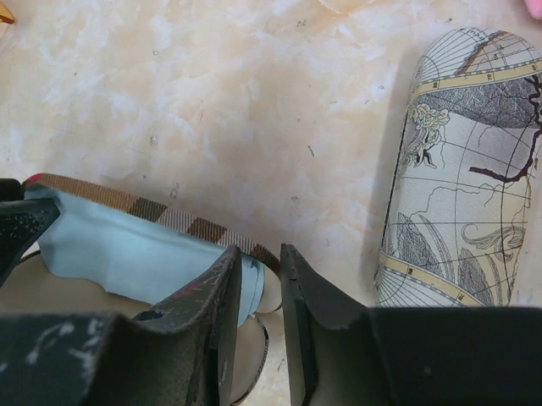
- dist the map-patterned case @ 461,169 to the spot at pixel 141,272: 6.9 inches
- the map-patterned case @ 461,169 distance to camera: 5.9 inches
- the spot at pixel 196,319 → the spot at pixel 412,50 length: 7.8 inches
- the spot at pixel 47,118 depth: 9.4 inches
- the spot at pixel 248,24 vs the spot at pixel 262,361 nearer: the spot at pixel 262,361
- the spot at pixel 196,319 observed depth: 2.6 inches
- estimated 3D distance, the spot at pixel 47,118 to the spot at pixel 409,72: 9.8 inches
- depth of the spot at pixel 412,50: 7.7 inches
